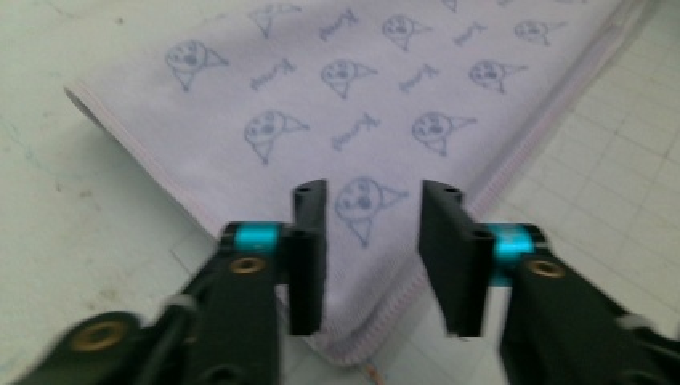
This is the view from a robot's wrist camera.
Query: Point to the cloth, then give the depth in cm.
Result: (361, 79), 19.4 cm
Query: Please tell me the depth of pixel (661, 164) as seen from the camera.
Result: 17.1 cm.
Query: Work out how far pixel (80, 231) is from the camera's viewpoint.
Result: 15.1 cm.
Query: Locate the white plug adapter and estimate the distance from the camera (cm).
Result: I don't see a white plug adapter.
